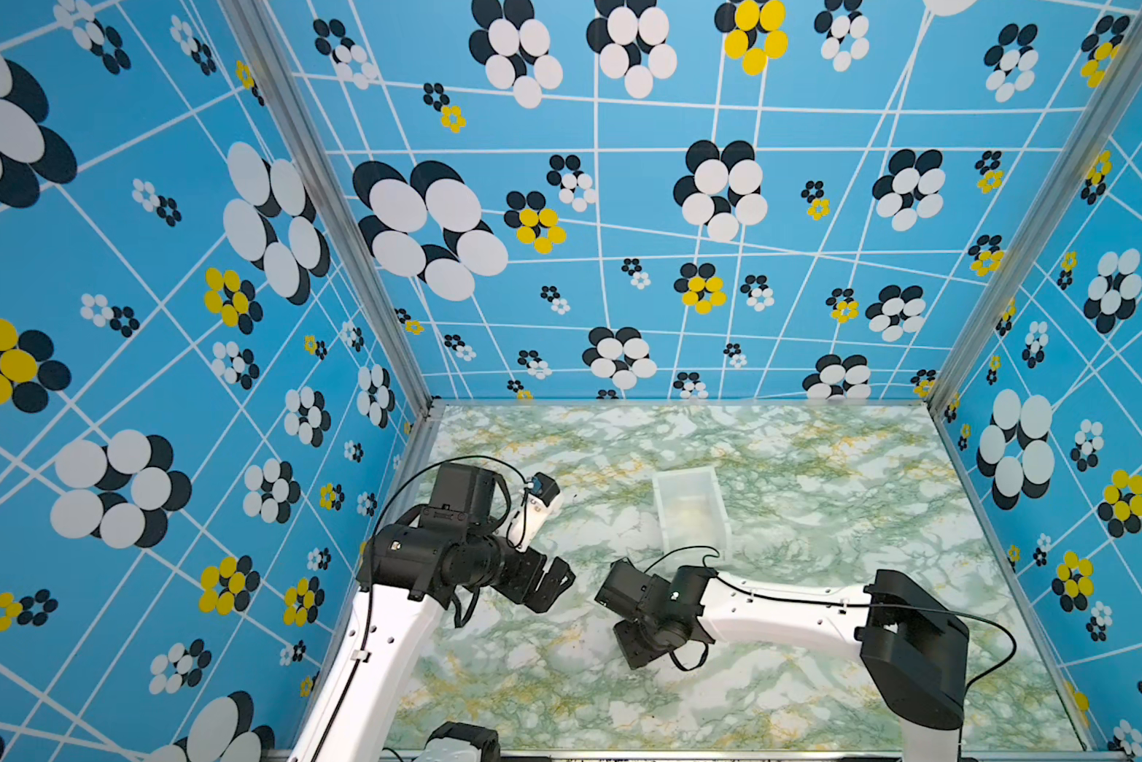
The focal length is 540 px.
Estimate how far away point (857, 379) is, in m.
1.217
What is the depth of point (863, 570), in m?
0.952
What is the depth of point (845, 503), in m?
1.054
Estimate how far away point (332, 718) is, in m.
0.406
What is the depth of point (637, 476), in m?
1.093
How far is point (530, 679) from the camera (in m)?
0.846
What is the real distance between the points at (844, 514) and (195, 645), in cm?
101.5
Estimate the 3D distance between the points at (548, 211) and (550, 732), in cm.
84.7
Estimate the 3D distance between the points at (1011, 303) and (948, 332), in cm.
12.5
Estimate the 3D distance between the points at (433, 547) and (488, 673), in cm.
46.4
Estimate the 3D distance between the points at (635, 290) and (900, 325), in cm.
55.3
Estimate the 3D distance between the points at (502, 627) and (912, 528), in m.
0.770
